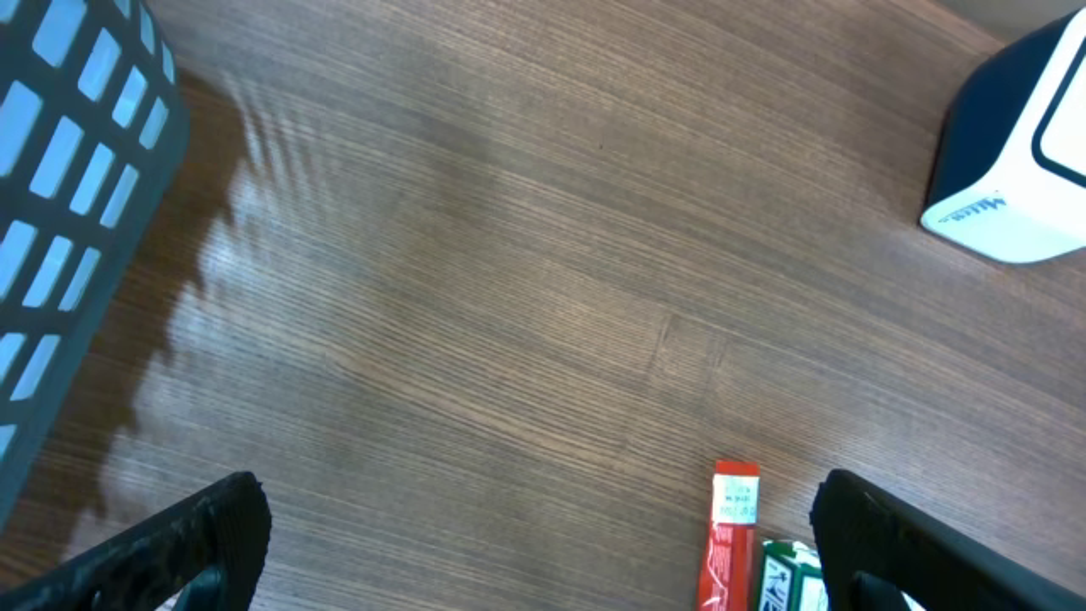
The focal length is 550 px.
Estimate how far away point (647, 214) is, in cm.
32.3
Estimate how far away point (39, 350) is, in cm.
21.3
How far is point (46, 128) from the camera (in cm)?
17.0
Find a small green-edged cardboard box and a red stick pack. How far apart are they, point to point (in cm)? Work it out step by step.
Small green-edged cardboard box: at (793, 588), depth ~ 27.4 cm
Red stick pack: at (733, 511), depth ~ 30.3 cm
Difference in the image plane ~ 3.4 cm
Depth difference = 30.3 - 27.4 = 2.9 cm
Distance = sqrt(difference in the image plane**2 + depth difference**2) = sqrt(3.4**2 + 2.9**2) = 4.5 cm
